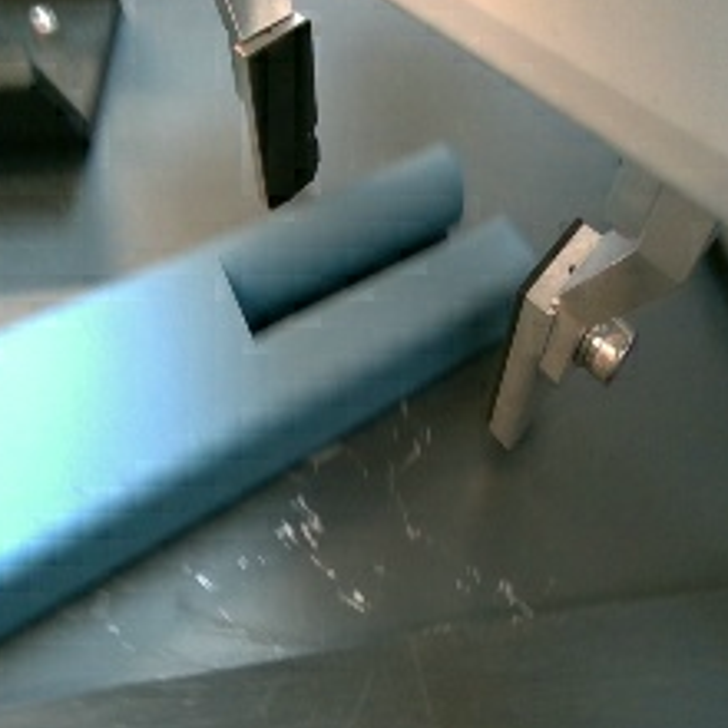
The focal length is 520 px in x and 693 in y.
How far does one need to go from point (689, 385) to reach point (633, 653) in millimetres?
76

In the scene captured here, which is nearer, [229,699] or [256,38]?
[229,699]

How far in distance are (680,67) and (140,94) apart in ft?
0.65

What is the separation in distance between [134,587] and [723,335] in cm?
17.1

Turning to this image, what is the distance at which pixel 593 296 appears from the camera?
9.9 cm

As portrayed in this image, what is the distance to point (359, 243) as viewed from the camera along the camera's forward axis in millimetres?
141

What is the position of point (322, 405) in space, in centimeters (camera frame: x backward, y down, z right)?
(-11.8, 0.7, -0.9)

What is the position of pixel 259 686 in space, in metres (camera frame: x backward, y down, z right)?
(-0.092, 0.044, -0.019)

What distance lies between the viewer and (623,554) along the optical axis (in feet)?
0.40

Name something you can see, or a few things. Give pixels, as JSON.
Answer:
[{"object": "fixture", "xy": [38, 57]}]

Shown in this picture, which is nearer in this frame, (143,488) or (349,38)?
(143,488)

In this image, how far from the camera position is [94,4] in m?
0.22

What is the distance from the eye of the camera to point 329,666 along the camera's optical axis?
0.315ft

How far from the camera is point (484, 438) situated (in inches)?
5.32

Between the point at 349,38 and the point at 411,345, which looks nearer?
the point at 411,345

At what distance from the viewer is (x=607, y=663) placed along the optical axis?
0.09 meters

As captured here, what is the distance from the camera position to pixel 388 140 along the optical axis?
195 millimetres

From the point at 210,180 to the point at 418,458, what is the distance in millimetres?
106
